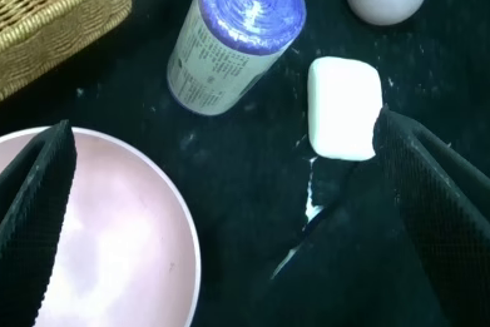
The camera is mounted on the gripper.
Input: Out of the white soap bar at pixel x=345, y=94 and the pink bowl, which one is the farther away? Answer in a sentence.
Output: The white soap bar, it's more distant.
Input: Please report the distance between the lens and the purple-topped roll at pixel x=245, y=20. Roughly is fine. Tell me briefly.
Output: Maybe 22 cm.
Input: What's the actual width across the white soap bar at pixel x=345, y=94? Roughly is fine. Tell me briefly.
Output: roughly 6 cm
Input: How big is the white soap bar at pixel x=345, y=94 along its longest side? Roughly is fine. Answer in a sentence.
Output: It measures roughly 9 cm.
